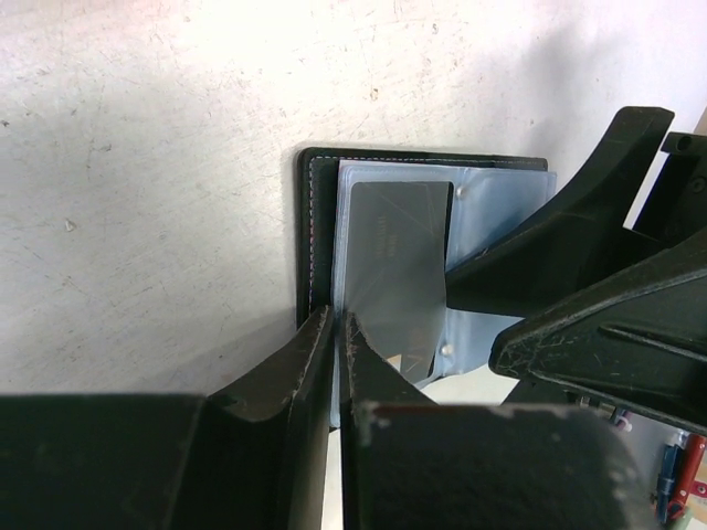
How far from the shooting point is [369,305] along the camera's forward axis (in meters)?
0.161

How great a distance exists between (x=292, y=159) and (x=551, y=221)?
0.375ft

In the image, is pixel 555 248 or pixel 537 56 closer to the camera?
pixel 555 248

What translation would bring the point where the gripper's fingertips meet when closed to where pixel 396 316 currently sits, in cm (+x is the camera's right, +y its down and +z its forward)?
(2.3, 0.1, 2.2)

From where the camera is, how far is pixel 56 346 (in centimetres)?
10.2

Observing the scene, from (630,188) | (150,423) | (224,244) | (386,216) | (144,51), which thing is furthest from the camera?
(630,188)

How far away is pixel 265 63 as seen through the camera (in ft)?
0.414

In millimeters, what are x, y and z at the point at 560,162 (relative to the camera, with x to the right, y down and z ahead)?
(127, -65, 261)

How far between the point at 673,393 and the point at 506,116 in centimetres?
14.0

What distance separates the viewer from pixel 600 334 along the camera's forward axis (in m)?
0.137

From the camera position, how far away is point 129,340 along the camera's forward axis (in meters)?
0.113

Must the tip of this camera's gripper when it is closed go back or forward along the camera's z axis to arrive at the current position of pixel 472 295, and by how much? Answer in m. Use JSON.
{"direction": "forward", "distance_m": 0.039}

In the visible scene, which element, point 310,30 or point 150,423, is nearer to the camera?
point 150,423

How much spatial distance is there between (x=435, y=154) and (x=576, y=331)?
0.088 meters

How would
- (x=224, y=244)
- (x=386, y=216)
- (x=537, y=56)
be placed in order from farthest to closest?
1. (x=537, y=56)
2. (x=386, y=216)
3. (x=224, y=244)

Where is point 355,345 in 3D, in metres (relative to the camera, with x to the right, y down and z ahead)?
(0.001, 0.019, 0.107)

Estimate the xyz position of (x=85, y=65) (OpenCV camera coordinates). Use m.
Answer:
(-0.060, -0.046, 0.097)

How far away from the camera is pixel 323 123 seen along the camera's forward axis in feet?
0.469

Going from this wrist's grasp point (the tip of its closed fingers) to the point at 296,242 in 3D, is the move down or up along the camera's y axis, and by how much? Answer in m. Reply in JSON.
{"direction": "up", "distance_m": 0.026}

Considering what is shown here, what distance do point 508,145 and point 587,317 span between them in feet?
0.381

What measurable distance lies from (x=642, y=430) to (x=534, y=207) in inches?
16.92

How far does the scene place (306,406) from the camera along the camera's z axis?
0.070 meters

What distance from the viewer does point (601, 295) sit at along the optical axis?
134 mm

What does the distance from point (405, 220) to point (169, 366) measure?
0.096 m

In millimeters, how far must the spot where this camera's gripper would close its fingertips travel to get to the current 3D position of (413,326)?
43

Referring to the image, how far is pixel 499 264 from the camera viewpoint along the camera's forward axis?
186 mm

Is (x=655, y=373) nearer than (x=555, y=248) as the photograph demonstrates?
Yes
